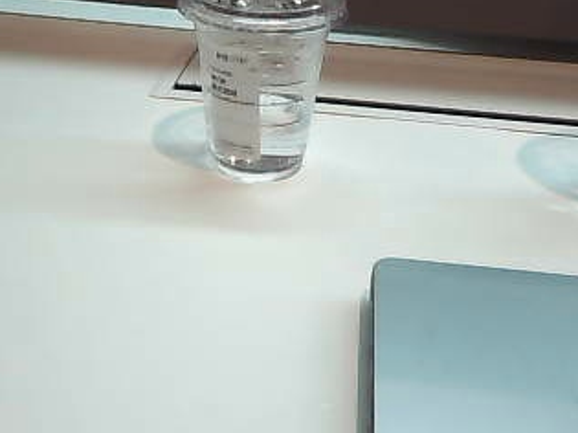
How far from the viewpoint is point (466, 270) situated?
39.5 centimetres

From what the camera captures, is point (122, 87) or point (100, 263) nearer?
point (100, 263)

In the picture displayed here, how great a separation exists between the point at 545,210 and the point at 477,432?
21.4 centimetres

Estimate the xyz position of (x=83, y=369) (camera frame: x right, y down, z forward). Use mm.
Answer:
(-86, 64, 352)

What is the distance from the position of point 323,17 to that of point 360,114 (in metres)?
0.15

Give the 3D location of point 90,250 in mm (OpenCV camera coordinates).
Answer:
(-102, 17, 429)

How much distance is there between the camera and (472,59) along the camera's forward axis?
0.71 meters

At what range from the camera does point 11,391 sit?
13.37 inches

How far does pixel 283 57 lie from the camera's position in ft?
1.49

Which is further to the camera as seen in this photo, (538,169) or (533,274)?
(538,169)

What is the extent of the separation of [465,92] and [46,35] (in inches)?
14.02

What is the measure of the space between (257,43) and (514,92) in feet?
0.91

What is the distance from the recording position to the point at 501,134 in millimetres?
578

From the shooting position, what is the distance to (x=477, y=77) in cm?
67.0

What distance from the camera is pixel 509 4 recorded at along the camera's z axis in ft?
2.24

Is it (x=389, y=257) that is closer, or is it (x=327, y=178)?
(x=389, y=257)

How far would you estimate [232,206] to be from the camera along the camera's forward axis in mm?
474
